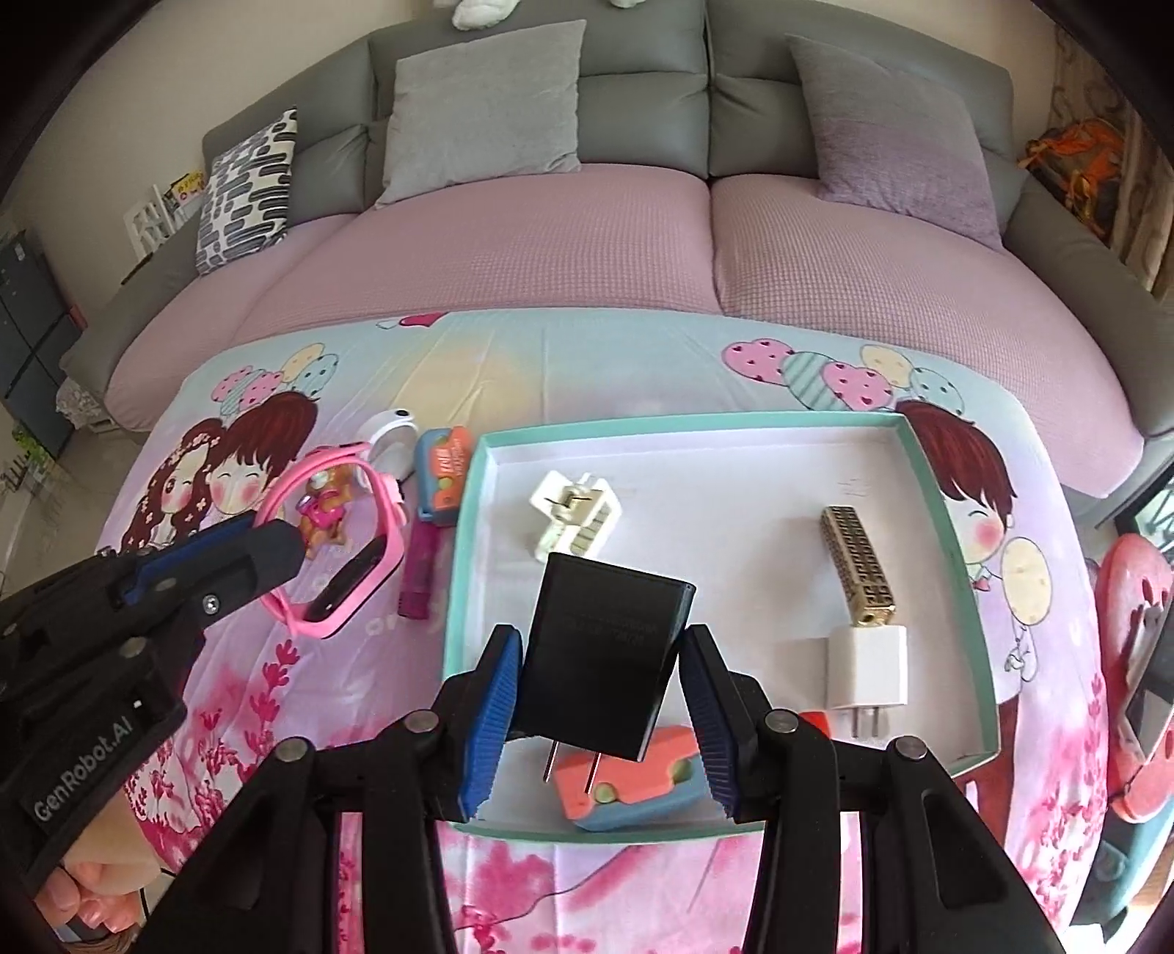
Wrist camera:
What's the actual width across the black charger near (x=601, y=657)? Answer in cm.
about 3.8 centimeters
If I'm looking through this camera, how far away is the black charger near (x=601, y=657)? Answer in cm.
about 11.3 centimeters
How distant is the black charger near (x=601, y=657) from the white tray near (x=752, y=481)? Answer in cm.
about 19.6 centimeters
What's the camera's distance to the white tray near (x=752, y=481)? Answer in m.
about 0.273 meters
